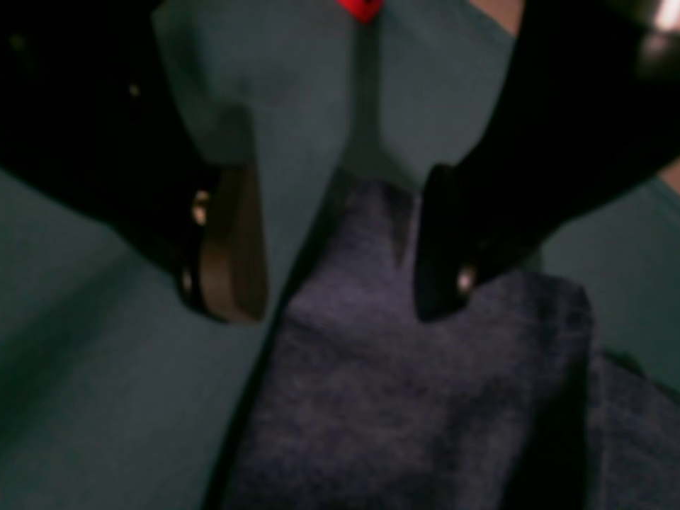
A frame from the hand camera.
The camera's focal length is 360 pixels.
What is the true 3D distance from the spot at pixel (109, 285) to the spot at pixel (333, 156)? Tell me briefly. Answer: About 9.6 centimeters, straight-line.
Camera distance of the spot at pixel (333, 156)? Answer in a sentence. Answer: It's about 15.7 centimeters away.
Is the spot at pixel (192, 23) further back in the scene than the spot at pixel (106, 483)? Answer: Yes
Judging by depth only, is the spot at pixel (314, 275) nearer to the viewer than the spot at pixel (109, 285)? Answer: No
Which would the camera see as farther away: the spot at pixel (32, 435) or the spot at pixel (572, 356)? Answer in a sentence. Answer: The spot at pixel (572, 356) is deeper.
